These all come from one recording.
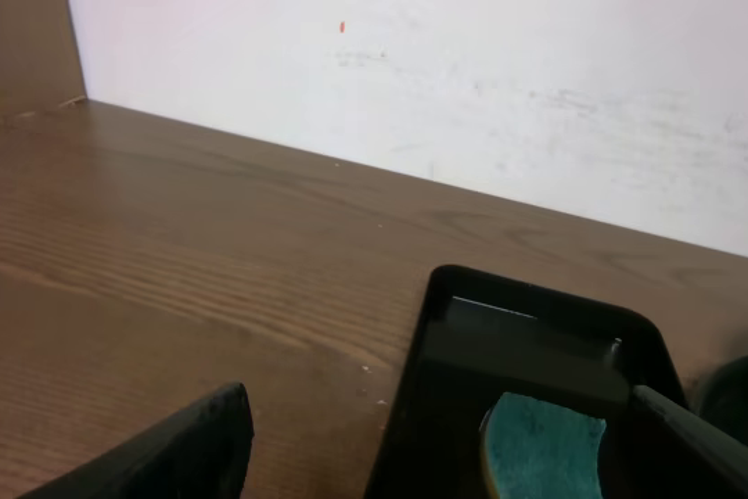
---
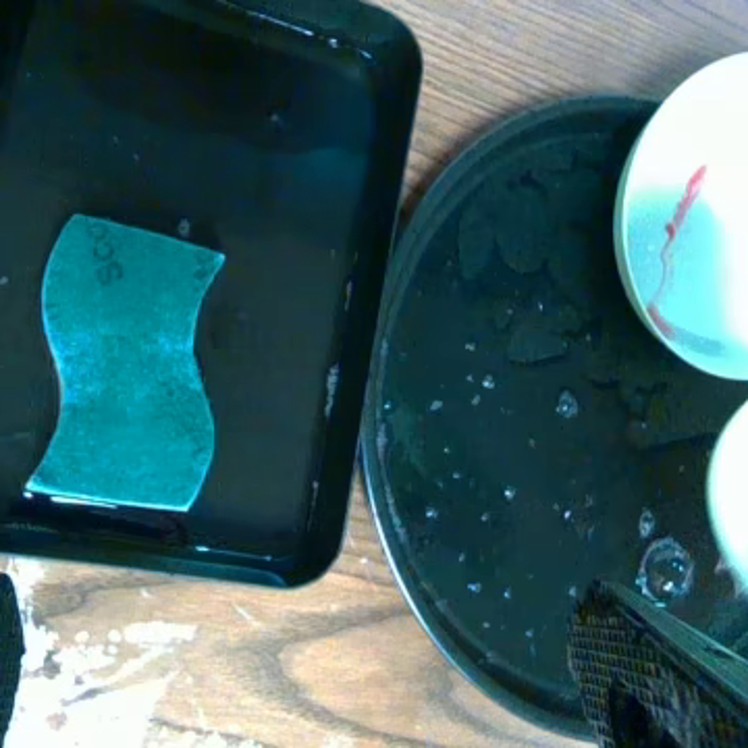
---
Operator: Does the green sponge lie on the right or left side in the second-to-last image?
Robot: right
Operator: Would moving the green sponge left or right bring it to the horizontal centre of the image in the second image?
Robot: right
